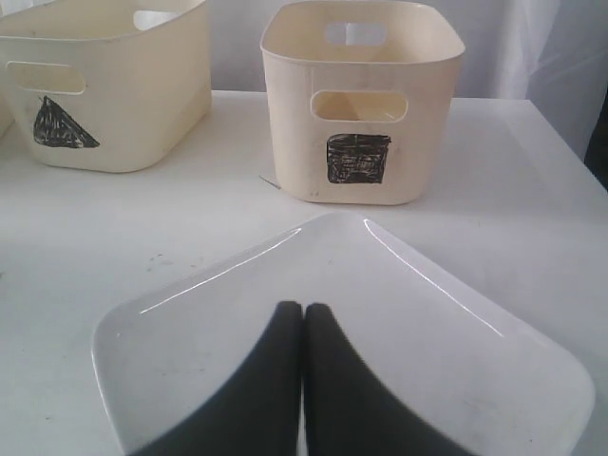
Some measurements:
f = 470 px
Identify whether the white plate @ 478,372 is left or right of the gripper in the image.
right
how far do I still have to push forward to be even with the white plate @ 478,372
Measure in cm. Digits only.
14.4
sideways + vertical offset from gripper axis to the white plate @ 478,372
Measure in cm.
11.5 to the right, 13.4 down
